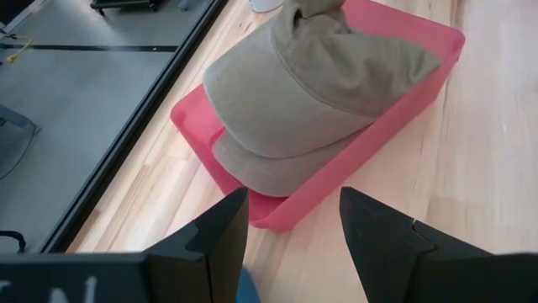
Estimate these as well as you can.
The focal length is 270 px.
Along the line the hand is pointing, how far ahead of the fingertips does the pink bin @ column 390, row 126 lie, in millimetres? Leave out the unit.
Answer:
158
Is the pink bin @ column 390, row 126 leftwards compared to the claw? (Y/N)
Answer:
N
